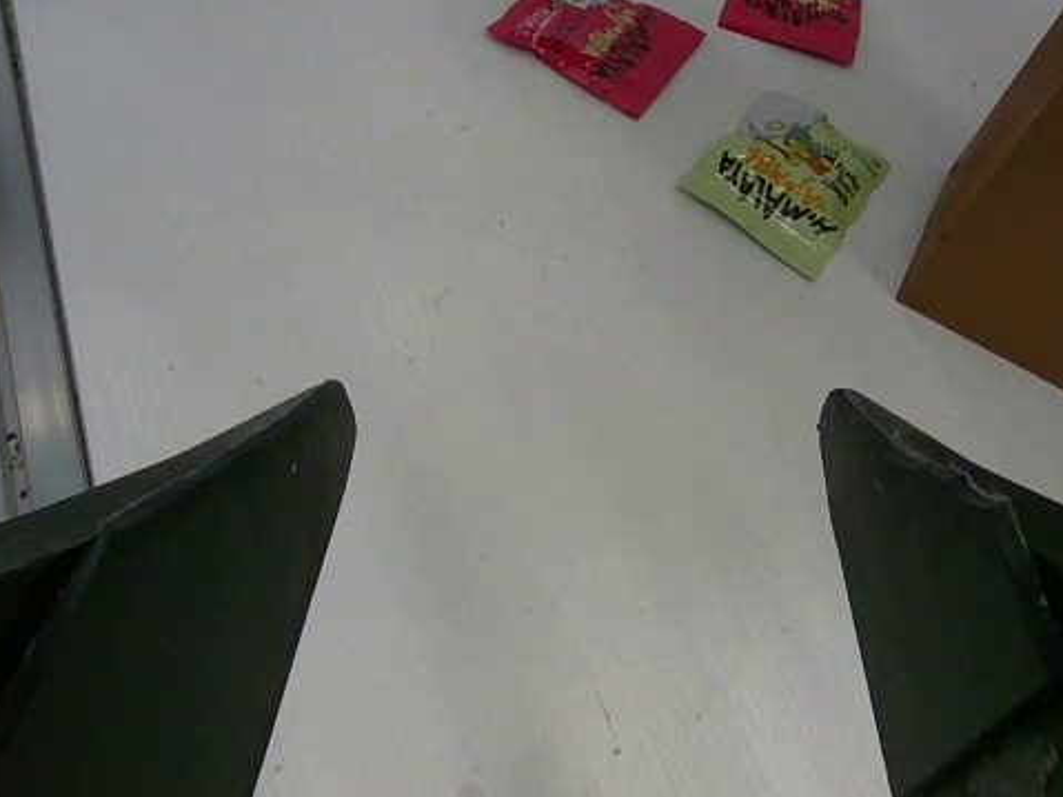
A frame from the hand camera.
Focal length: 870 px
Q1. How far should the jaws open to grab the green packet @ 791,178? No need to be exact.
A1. Roughly 8 cm

